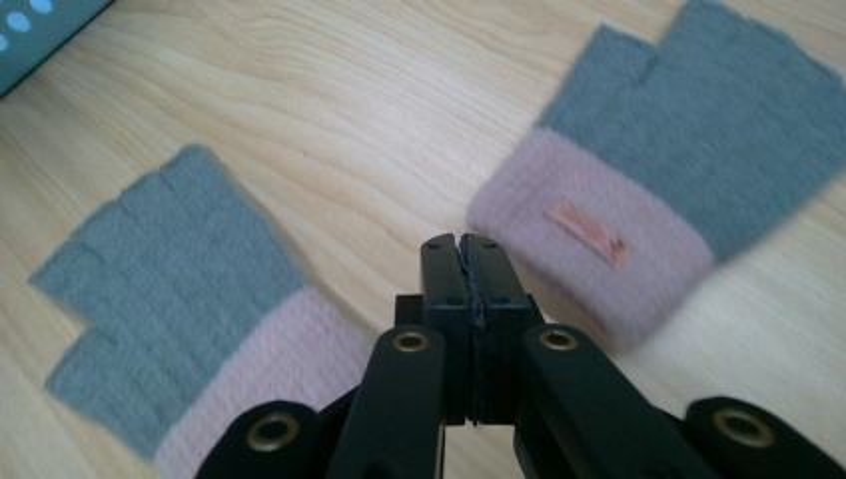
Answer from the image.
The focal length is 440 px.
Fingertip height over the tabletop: 0.064 m.
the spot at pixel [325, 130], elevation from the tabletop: 0.000 m.
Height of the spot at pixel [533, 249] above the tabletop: 0.015 m.
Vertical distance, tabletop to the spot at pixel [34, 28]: 0.017 m.
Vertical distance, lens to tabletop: 0.172 m.
